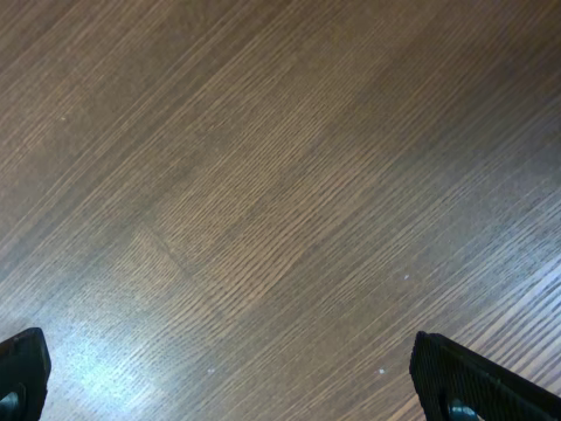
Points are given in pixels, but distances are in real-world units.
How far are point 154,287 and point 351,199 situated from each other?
157 mm

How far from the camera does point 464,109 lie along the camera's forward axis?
0.910ft

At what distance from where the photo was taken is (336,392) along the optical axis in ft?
0.887

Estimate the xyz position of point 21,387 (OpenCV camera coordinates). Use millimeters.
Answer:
(-56, 39, 77)

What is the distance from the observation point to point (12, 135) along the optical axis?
11.09 inches

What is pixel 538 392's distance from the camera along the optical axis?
0.068 meters

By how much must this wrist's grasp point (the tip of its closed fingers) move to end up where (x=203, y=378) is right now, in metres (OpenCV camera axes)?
(-0.046, 0.088, 0.178)

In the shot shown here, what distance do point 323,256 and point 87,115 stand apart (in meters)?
0.210

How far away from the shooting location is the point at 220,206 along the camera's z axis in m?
0.277

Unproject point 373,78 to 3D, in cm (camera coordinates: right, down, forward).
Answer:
(6.6, -9.4, 27.9)

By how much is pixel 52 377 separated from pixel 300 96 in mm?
285

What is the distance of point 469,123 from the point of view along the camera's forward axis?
27.7 cm

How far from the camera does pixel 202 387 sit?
0.272 metres

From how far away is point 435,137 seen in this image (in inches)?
10.90

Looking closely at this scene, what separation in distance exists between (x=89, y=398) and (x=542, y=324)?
325mm

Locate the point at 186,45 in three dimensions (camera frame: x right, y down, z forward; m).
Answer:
(-0.072, -0.127, 0.282)

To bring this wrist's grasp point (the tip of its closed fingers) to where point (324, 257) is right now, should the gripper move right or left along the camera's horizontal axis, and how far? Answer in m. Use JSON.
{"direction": "right", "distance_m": 0.041}

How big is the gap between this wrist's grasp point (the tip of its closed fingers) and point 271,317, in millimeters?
184

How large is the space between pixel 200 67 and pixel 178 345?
0.209m

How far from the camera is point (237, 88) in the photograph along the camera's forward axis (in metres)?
0.280

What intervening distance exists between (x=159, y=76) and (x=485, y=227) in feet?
0.848

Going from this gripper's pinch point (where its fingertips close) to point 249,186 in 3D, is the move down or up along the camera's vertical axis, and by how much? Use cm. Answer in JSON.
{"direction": "up", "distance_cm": 5.2}
